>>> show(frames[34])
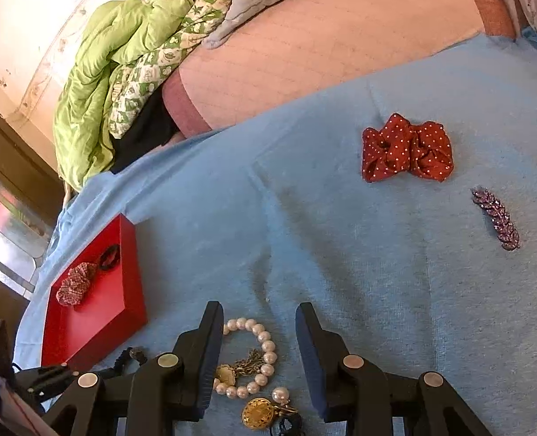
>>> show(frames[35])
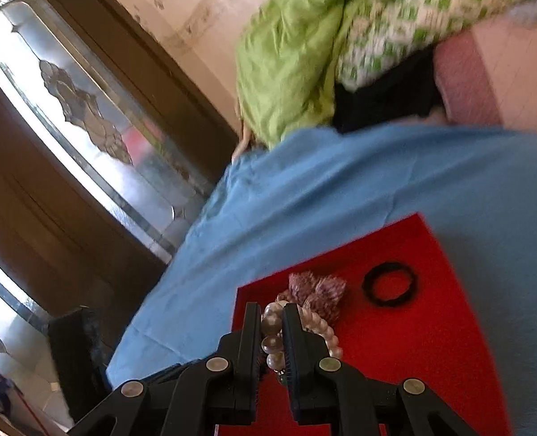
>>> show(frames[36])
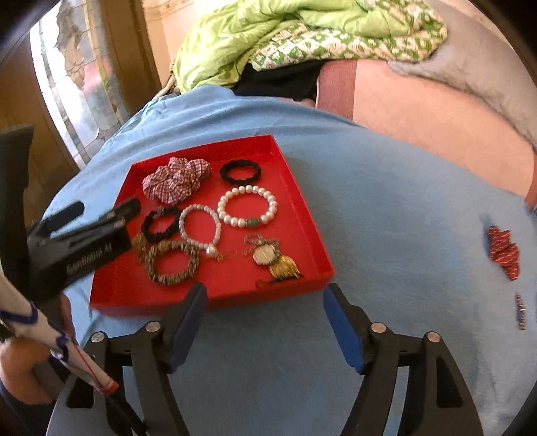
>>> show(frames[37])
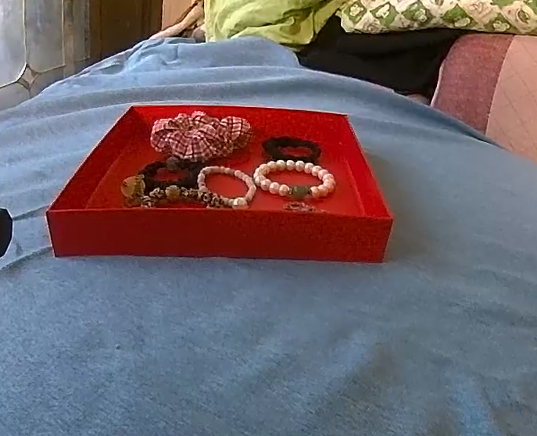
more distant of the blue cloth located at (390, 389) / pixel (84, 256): pixel (84, 256)
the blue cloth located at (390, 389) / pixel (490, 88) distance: 22.5 inches
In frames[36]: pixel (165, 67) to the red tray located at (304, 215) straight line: 45.9 inches
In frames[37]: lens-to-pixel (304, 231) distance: 12.4 inches
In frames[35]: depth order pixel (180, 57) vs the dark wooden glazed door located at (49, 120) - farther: pixel (180, 57)
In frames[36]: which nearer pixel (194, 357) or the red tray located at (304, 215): pixel (194, 357)
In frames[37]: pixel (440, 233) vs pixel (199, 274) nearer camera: pixel (199, 274)
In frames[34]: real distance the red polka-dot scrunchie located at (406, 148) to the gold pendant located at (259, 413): 9.3 inches
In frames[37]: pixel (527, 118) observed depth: 24.1 inches
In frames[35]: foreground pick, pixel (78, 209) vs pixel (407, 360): pixel (407, 360)
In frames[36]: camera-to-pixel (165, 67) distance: 29.3 inches
